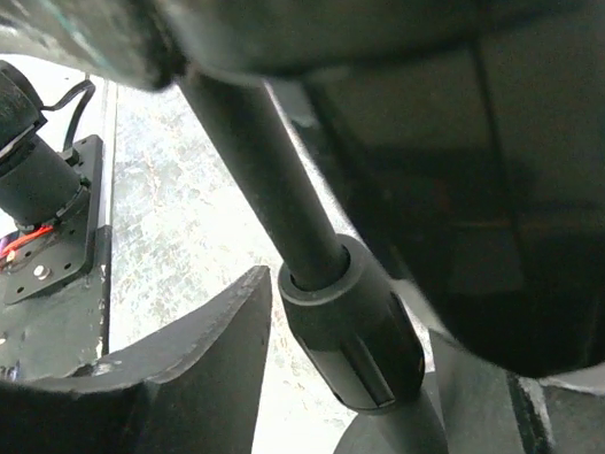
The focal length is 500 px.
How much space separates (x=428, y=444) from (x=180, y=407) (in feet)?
0.29

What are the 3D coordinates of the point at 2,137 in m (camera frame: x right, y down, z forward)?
(-0.216, -0.065, 0.381)

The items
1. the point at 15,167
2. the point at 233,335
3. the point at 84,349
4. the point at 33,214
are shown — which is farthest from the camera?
the point at 33,214

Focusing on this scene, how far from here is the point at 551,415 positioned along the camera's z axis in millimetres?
54

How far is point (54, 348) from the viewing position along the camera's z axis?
35.0 centimetres

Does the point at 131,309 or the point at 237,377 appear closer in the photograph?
the point at 237,377

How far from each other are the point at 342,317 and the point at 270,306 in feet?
0.16

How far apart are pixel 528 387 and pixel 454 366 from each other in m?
0.04

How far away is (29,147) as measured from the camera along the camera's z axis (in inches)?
16.24

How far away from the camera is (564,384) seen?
0.06 meters

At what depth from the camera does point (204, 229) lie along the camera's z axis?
0.37 m

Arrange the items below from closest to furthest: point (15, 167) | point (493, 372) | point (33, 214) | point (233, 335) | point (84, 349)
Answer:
point (493, 372) → point (233, 335) → point (84, 349) → point (15, 167) → point (33, 214)

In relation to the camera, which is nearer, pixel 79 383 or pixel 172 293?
pixel 79 383

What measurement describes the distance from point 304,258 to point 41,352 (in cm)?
32.2

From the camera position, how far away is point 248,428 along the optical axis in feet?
0.38

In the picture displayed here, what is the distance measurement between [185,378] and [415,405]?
0.07 meters

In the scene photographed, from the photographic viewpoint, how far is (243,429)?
0.11 m

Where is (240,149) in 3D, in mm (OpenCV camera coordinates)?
(-9, -12, 78)

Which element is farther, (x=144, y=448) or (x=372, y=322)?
(x=372, y=322)

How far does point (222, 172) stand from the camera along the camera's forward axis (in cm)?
41.1

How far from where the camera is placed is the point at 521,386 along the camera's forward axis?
2.49 inches

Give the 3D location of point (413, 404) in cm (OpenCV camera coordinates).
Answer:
(2.7, 4.3, 12.0)

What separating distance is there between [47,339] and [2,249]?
13.7 centimetres
